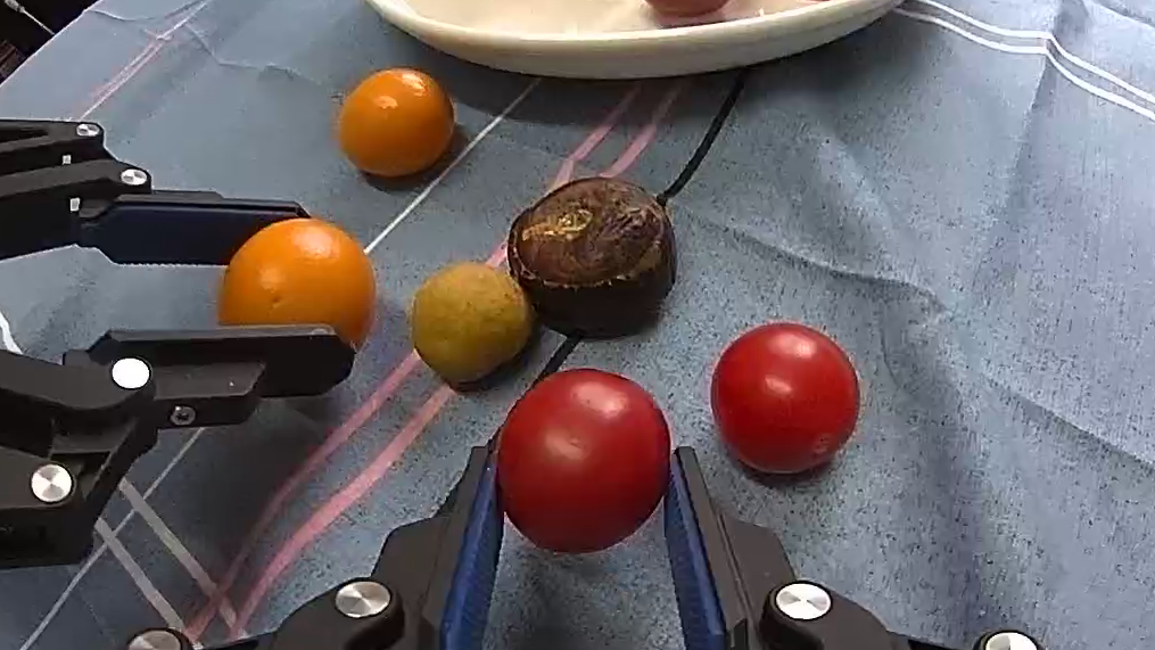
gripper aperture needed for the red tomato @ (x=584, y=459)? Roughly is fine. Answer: about 3 cm
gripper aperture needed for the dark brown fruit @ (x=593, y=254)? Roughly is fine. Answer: about 4 cm
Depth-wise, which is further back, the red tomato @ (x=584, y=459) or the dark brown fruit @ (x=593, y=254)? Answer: the dark brown fruit
